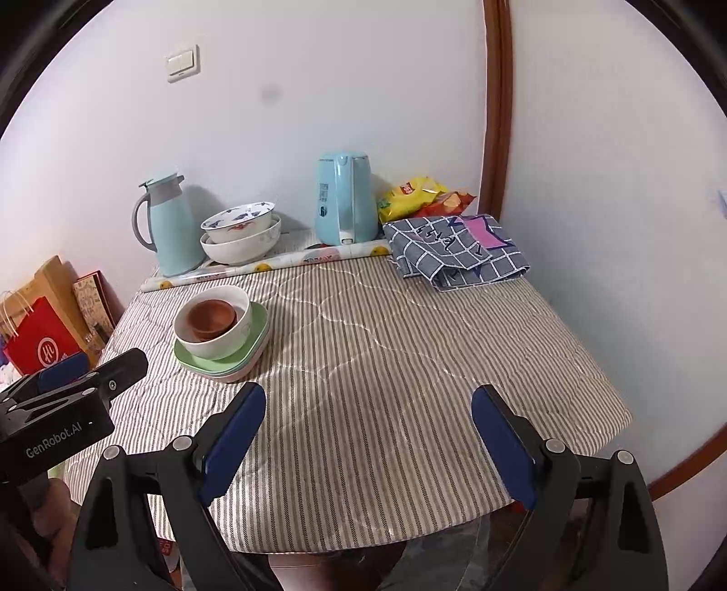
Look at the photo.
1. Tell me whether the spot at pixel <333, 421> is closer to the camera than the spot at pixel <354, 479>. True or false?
false
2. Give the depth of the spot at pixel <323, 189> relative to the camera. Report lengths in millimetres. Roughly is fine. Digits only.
554
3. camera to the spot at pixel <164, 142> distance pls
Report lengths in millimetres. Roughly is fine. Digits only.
470
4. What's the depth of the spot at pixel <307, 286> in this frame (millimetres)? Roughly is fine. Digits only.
512
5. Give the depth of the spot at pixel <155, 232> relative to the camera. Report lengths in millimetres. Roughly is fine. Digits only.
487
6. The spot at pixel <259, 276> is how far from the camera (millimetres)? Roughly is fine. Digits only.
547
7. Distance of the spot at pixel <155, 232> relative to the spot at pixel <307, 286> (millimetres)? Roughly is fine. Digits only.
400
